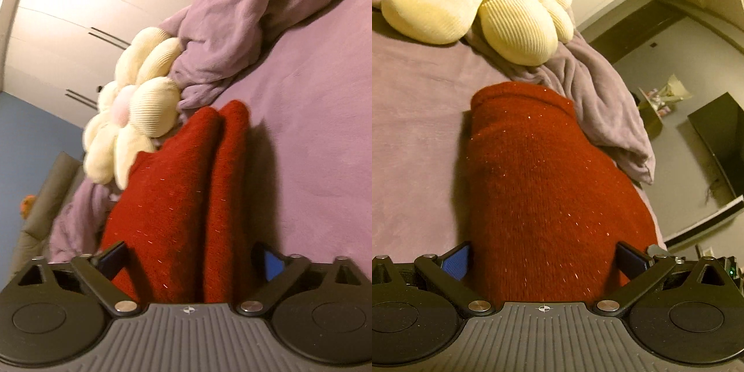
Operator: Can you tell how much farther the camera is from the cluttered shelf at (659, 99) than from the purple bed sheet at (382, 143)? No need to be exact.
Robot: 1596 mm
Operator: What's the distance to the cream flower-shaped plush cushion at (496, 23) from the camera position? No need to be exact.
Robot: 267 mm
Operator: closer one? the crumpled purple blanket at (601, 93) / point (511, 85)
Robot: point (511, 85)
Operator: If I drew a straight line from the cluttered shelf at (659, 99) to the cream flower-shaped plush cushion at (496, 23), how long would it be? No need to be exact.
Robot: 1853 mm
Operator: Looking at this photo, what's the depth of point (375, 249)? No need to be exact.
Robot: 91 mm
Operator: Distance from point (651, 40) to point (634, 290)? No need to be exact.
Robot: 3283 mm
